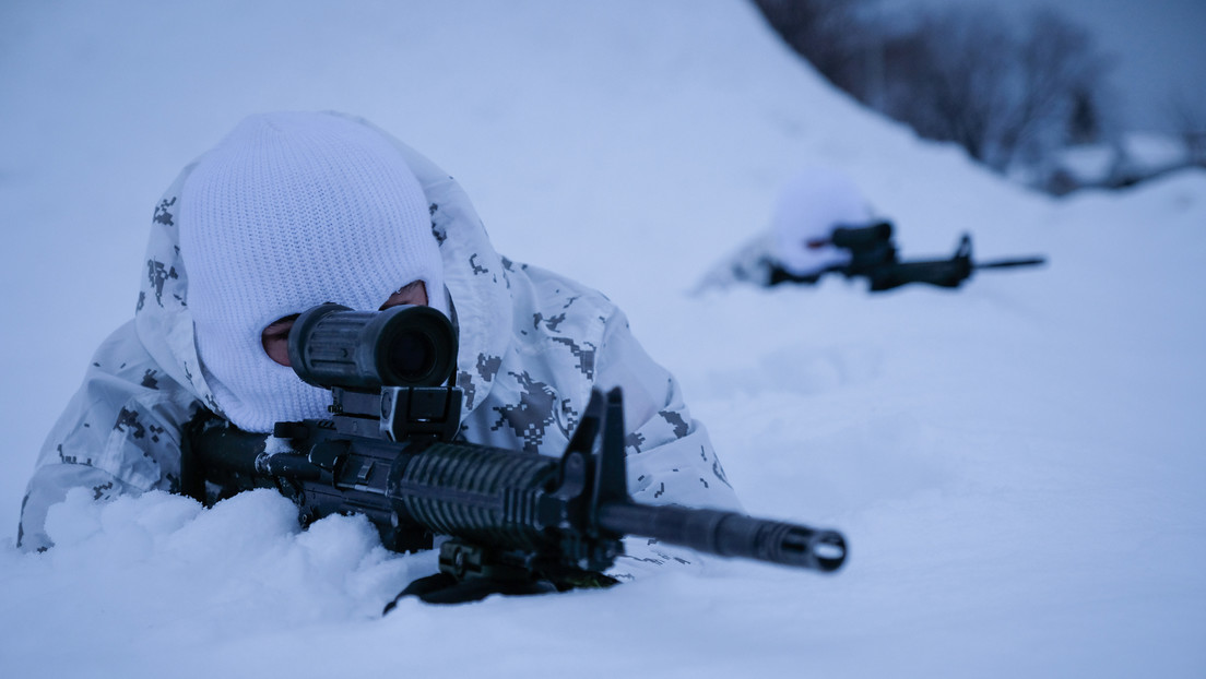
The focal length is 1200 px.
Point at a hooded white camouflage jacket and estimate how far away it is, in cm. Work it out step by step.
Pixel: (496, 371)
Edge pixels: (71, 401), (660, 367)
Size in pixels = sqrt((660 - 71)^2 + (401 - 367)^2) = 590 px
Physical size: about 48.7 cm
Depth = focal length * physical size / size in pixels = 1200 * 48.7 / 590 = 99.1 cm
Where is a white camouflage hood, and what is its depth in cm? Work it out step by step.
Pixel: (457, 258)
Edge pixels: (139, 295), (505, 276)
Size in pixels = sqrt((505 - 139)^2 + (295 - 276)^2) = 366 px
Physical size: about 29.6 cm
Depth = focal length * physical size / size in pixels = 1200 * 29.6 / 366 = 97.0 cm
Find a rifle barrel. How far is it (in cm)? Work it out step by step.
Pixel: (728, 533)
Edge pixels: (600, 511), (846, 552)
Size in pixels = sqrt((846 - 600)^2 + (552 - 511)^2) = 249 px
Physical size: about 12.5 cm
Depth = focal length * physical size / size in pixels = 1200 * 12.5 / 249 = 60.2 cm
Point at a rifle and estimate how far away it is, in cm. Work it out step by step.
Pixel: (462, 478)
Edge pixels: (197, 420), (834, 570)
Size in pixels = sqrt((834 - 197)^2 + (570 - 420)^2) = 654 px
Physical size: about 39.8 cm
Depth = focal length * physical size / size in pixels = 1200 * 39.8 / 654 = 73.0 cm
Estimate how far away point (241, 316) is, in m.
0.866
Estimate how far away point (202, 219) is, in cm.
88.7
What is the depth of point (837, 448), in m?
1.179
